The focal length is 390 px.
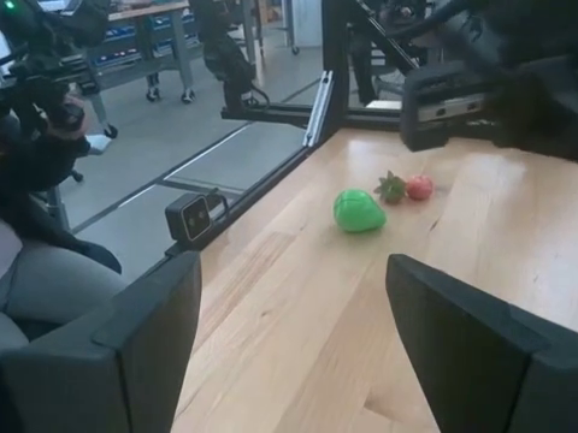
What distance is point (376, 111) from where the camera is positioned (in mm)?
789

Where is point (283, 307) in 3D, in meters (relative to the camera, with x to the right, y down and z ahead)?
(-0.006, 0.086, 0.370)

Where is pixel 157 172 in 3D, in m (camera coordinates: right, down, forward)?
(-0.980, -0.326, 2.818)

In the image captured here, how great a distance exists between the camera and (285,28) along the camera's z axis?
15.994 feet

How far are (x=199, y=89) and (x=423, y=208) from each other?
15.837ft

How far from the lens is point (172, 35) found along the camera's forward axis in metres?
4.185

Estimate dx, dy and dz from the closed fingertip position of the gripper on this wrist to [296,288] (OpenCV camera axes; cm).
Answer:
(0.5, 5.4, 28.2)

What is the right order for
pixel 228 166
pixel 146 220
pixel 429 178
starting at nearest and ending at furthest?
1. pixel 429 178
2. pixel 146 220
3. pixel 228 166

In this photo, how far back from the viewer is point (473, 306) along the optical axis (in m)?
0.077

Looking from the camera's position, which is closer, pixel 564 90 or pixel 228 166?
pixel 564 90

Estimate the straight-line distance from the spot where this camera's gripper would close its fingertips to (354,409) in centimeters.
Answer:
21.0

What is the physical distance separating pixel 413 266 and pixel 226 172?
2680 mm

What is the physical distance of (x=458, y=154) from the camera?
0.633 metres

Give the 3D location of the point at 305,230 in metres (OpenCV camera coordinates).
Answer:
(0.019, 0.017, 0.482)

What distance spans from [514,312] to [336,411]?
0.235m

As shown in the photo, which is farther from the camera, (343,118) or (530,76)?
(343,118)

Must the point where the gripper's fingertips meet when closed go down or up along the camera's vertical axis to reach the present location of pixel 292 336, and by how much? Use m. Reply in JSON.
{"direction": "down", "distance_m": 0.086}

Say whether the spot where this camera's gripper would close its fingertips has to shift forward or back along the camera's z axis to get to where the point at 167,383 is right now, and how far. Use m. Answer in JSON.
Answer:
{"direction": "back", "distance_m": 0.034}

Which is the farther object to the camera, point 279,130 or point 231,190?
point 279,130

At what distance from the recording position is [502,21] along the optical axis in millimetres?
263

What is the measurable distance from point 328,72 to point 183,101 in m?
4.122

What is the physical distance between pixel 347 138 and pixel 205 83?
4.670m

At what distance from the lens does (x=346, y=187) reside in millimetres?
572

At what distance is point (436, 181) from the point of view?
56.3cm

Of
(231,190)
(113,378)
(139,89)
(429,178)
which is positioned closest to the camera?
(113,378)

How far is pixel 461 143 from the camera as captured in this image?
0.669 m

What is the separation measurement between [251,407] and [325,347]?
79 millimetres
